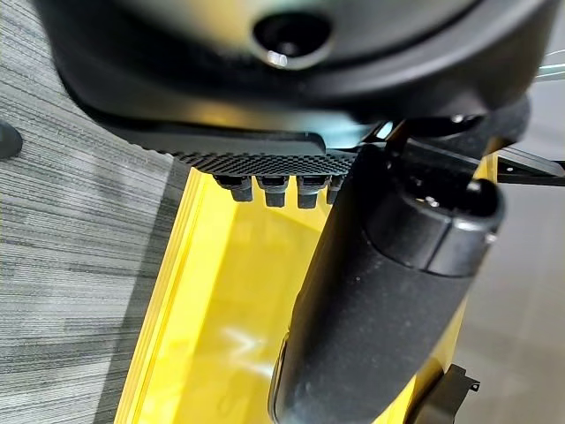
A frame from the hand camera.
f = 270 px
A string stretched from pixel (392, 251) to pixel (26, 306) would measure 669 mm.
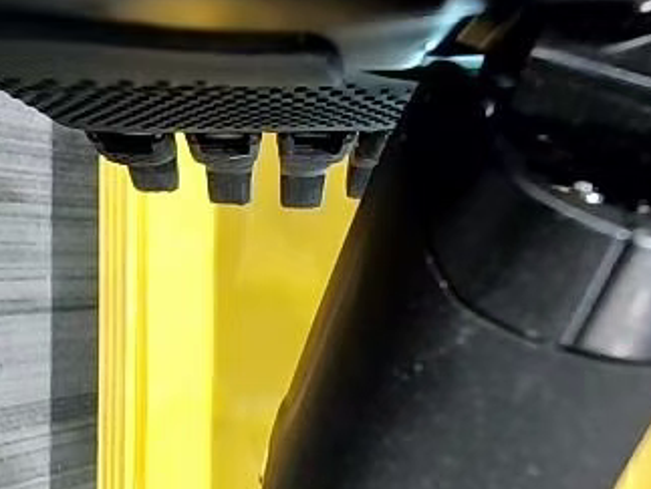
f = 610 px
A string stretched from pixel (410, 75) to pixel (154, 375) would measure 463 mm.
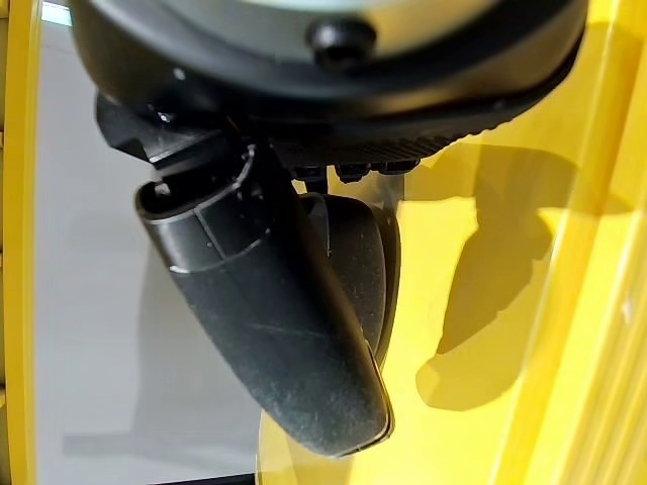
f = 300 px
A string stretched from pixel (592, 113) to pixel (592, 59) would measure 15 mm.
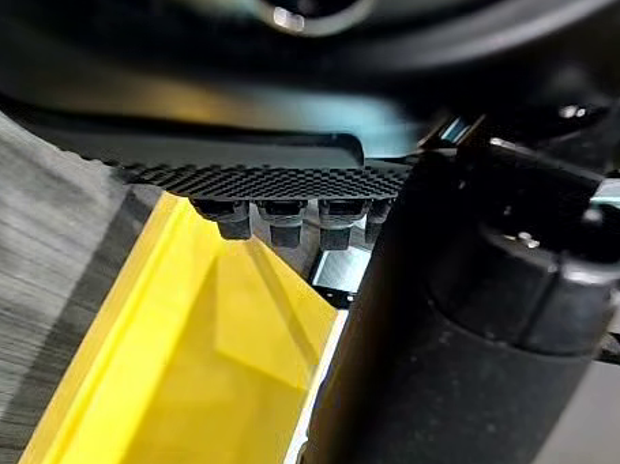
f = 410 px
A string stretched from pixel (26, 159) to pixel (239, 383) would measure 431 mm.
